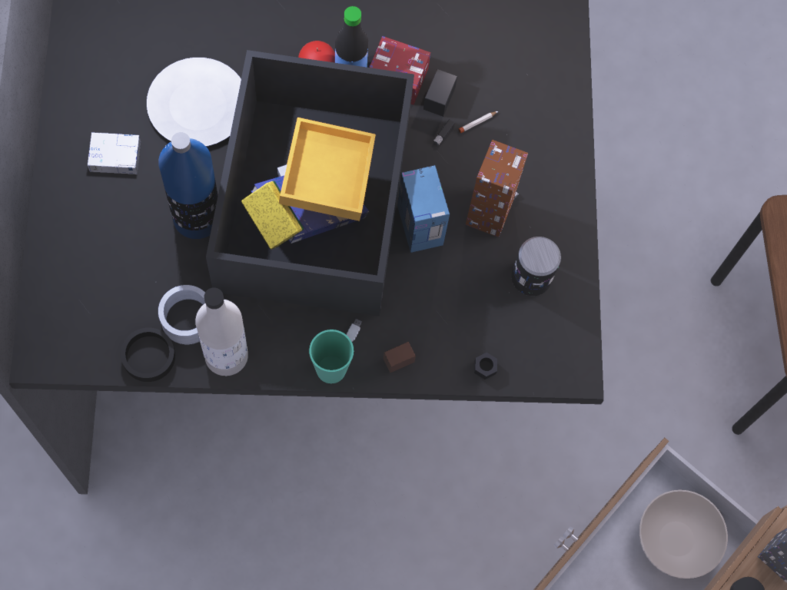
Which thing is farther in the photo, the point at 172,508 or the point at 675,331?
the point at 675,331

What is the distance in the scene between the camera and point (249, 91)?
8.228 feet

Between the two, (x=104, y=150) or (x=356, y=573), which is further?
(x=356, y=573)

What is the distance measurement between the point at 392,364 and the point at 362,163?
35.8 centimetres

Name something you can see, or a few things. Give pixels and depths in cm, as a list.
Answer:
- bottle (189, 185): 232.2 cm
- box (496, 187): 238.6 cm

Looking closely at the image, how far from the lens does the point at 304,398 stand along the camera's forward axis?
334.0cm

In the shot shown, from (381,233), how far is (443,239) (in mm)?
116

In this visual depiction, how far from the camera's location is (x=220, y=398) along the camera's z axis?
3.33 metres

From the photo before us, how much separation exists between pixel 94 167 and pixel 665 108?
168.7 cm

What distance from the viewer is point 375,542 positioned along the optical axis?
10.594ft

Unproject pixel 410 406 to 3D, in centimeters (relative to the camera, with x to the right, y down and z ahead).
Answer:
(3.9, 26.7, 334.5)

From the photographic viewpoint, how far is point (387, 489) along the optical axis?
3273mm

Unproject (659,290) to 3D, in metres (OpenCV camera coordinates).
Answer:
(0.661, -0.012, 3.477)

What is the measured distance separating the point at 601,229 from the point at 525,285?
1.09 m

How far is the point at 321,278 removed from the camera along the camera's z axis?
2364 mm

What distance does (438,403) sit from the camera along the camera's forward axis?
3.35 metres

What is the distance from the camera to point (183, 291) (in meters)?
2.46

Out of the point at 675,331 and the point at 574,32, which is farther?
the point at 675,331
